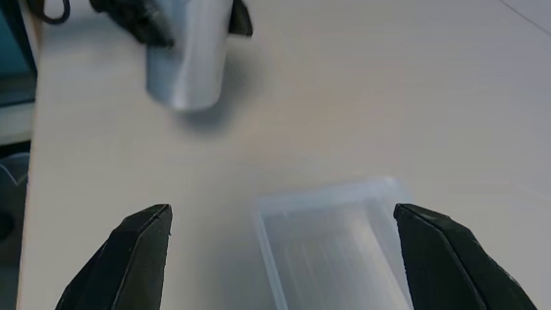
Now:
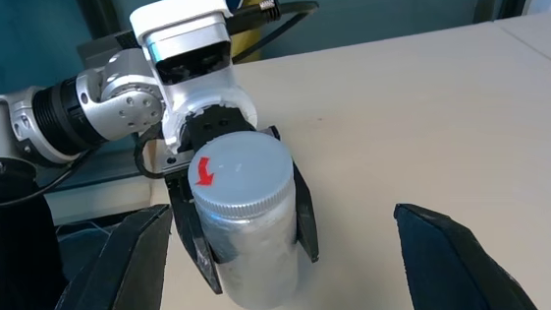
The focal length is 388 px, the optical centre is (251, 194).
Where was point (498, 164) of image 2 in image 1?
[387, 42]
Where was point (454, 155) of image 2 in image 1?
[350, 34]
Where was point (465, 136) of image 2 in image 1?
[360, 20]
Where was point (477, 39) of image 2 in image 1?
out of view
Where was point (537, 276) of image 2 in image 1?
[415, 122]
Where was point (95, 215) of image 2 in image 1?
out of view
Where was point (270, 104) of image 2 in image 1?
out of view
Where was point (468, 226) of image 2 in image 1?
[360, 88]
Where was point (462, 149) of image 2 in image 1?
[357, 30]
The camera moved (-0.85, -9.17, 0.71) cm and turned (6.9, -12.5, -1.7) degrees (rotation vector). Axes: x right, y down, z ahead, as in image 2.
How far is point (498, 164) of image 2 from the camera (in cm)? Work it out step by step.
In image 1: (387, 42)
Lens distortion: small
Without the rotation = (387, 42) rotated by (-6.9, 12.5, 1.7) degrees = (488, 86)
Shift in y = 86 - 164 = -78 px
Pixels from centre = 86 - 194 = -108 px
Depth = (focal length · move down - pixels from centre · move ahead) / shift = (388 · (-9.17) - (-108) · 0.71) / (-78) = (-3557.96 - (-76.68)) / (-78) = -3481.28 / (-78) = 44.6 cm
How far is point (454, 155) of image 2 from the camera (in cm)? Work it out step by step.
In image 1: (350, 34)
Lens distortion: small
Without the rotation = (350, 34) rotated by (-6.9, 12.5, 1.7) degrees = (445, 80)
Shift in y = 80 - 155 = -75 px
Pixels from centre = 80 - 194 = -114 px
Depth = (focal length · move down - pixels from centre · move ahead) / shift = (388 · (-9.17) - (-114) · 0.71) / (-75) = (-3557.96 - (-80.94)) / (-75) = -3477.02 / (-75) = 46.4 cm
